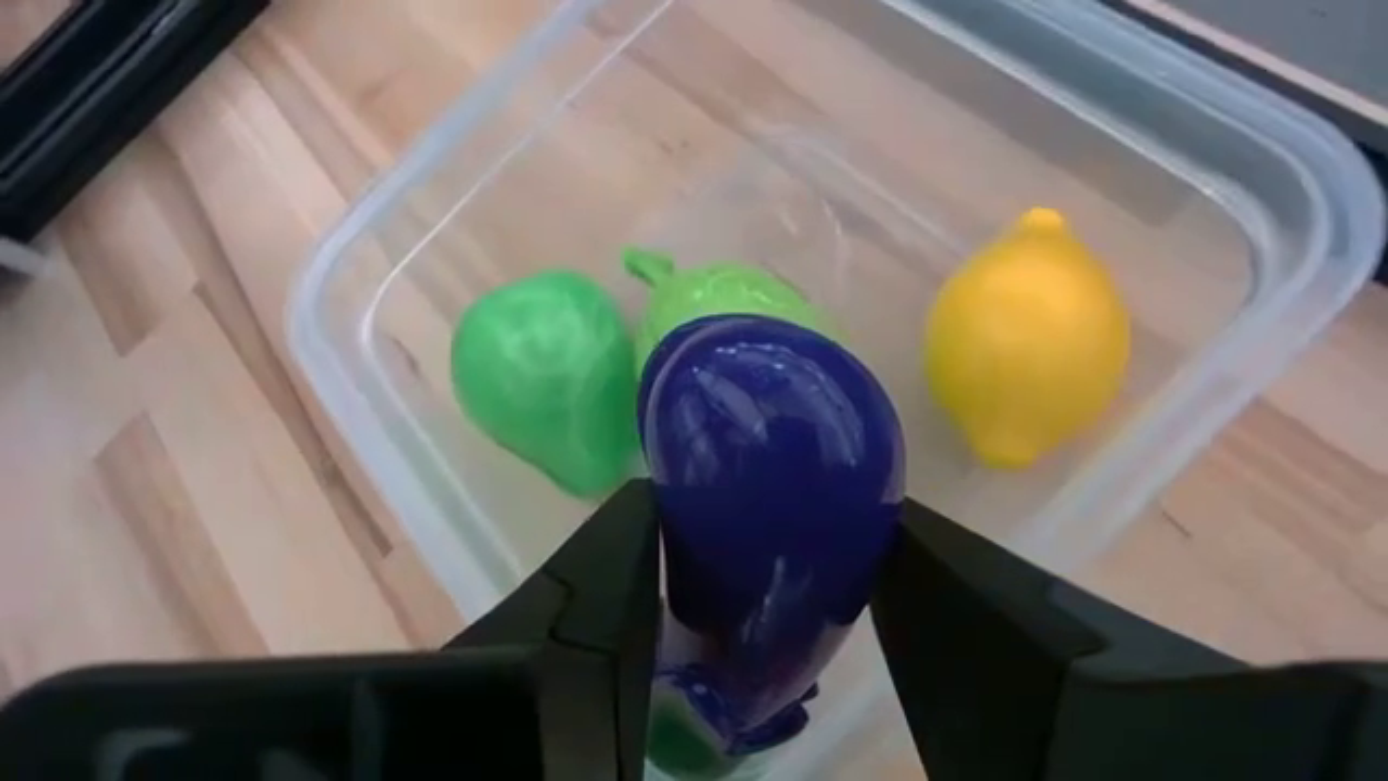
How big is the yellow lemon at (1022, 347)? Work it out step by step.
Physical size ≈ 4.4 cm
Endpoints: (946, 410), (1109, 277)
Apparent size = √((1109 − 946)² + (410 − 277)²) = 210 px
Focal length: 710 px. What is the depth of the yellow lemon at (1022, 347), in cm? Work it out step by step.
Distance from the camera = focal length × physical size ÷ apparent size = 710 × 4.4 ÷ 210 = 14.9 cm
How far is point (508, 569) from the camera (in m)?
0.213
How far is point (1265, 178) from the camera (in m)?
0.127
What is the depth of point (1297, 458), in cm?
16.4
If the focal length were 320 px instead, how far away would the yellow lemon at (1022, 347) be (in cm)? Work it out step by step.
Distance from the camera = focal length × physical size ÷ apparent size = 320 × 4.4 ÷ 210 = 6.7 cm
